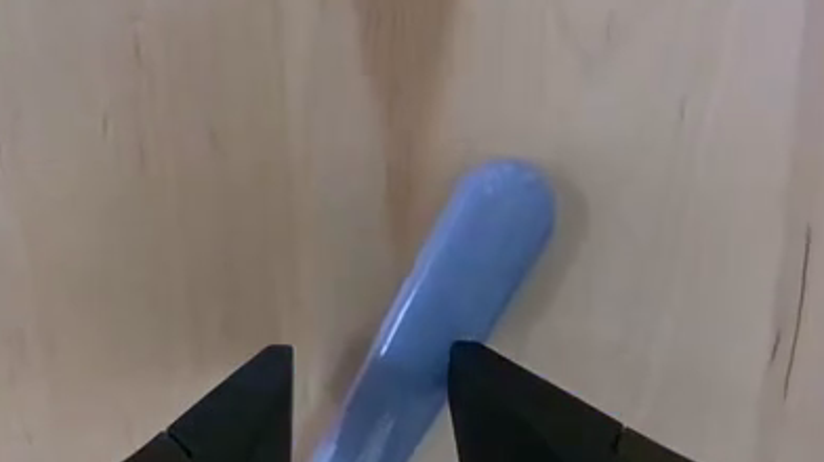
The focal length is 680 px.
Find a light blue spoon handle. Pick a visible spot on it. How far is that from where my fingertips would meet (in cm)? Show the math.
Where the fingertips would meet: at (381, 378), depth ≈ 11.0 cm
Light blue spoon handle: at (497, 219), depth ≈ 11.2 cm
Ahead = object depth − fingertip depth = 11.2 − 11.0 = 0.2 cm
Right of the fingertips ≈ 1.9 cm
Down from the fingertips ≈ -2.6 cm
Total distance = √(ahead² + right² + down²) = √(0.2² + 1.9² + (-2.6)²) = 3.2 cm
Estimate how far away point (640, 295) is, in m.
0.125
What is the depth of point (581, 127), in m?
0.115
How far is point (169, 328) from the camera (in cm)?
11.4
